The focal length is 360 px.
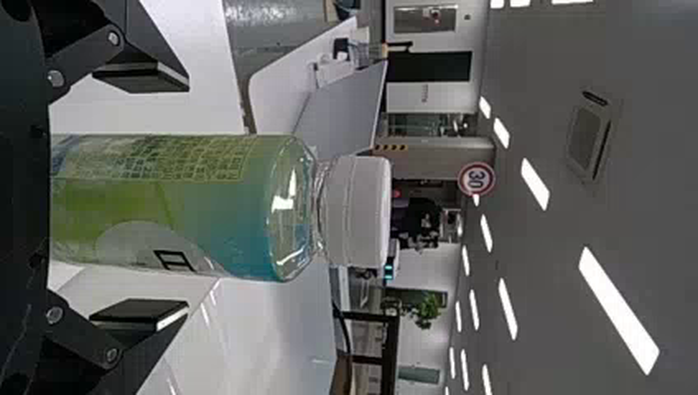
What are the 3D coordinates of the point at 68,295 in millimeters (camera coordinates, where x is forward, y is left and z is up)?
(192, 153, -54)

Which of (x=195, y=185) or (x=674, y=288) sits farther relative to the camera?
(x=674, y=288)

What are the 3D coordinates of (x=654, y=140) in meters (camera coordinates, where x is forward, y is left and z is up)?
(2.700, -2.334, 0.426)

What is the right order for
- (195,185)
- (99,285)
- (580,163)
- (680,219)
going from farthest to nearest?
(580,163)
(680,219)
(99,285)
(195,185)

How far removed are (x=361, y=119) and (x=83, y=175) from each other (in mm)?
682

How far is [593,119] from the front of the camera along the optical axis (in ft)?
11.71

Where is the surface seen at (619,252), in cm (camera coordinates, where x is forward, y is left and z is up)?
(307.6, -235.7, -49.3)

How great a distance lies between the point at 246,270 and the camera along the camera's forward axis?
123 millimetres

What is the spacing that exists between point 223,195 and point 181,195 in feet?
0.05

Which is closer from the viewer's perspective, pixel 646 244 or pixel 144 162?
pixel 144 162

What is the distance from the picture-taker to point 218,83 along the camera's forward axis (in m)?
0.35

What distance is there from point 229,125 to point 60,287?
22.3 centimetres

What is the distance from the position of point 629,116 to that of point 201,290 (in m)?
3.81

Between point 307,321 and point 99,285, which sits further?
point 307,321

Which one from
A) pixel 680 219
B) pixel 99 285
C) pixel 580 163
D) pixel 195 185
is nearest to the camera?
pixel 195 185

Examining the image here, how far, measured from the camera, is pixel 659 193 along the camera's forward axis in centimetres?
263.0

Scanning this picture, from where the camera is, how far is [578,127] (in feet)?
12.65

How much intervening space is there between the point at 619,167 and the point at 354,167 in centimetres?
383.9

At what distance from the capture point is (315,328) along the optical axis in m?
0.50

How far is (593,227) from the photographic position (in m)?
3.52

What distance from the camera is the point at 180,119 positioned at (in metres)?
0.30

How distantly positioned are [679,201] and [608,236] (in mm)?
886

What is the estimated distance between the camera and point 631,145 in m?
2.98
